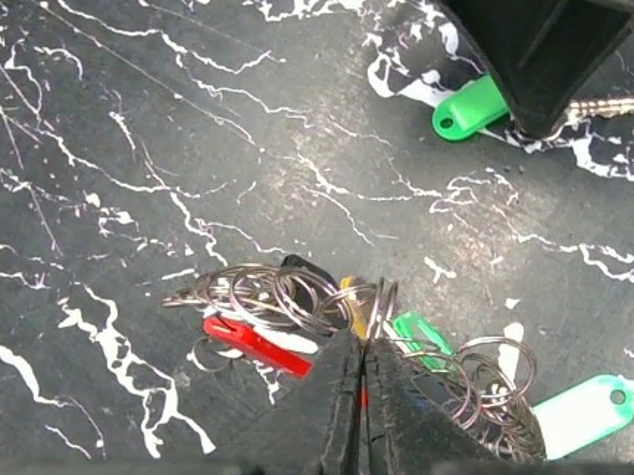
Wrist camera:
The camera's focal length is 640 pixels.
Query: Looking at the image, how far left or right of the fingertips is the small green tag @ 589,412? Answer in centimetres. A rough figure will do.
Result: right: 9 centimeters
Query: In the approach direction, what's the distance between the fingertips and the small green tag @ 589,412? Answer in centimetres. A rough figure will do.
Result: 4 centimeters
